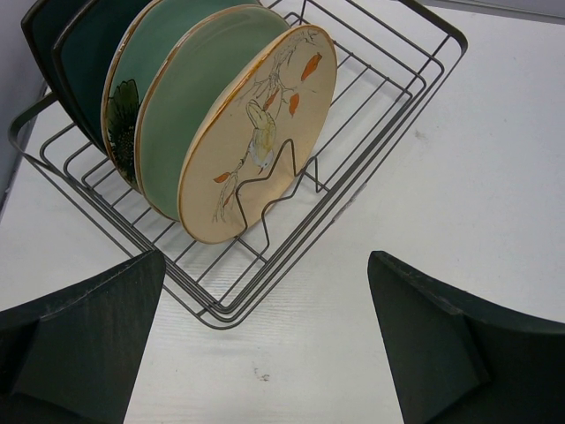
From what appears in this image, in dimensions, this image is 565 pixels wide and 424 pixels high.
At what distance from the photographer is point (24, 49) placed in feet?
1.38

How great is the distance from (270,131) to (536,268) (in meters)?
0.36

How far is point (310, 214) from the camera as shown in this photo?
0.40 meters

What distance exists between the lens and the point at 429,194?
0.42m

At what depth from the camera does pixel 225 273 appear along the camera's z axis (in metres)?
0.36

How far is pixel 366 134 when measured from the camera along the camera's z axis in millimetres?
443

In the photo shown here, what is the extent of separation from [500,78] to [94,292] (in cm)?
60.8

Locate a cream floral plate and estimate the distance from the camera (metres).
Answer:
(265, 141), 0.303 metres

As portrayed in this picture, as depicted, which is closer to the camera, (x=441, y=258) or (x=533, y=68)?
(x=441, y=258)

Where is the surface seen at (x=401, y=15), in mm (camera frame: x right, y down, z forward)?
(191, -316, 534)

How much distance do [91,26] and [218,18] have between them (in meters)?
0.09

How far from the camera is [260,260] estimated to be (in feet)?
1.23

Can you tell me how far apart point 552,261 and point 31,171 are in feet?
2.02

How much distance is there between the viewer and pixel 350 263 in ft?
1.26

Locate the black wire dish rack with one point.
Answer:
(388, 97)

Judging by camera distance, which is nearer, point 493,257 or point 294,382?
point 294,382

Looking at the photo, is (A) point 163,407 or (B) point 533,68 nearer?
(A) point 163,407

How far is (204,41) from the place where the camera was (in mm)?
232

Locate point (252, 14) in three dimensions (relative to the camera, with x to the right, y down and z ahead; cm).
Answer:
(-2.0, -14.9, 25.0)
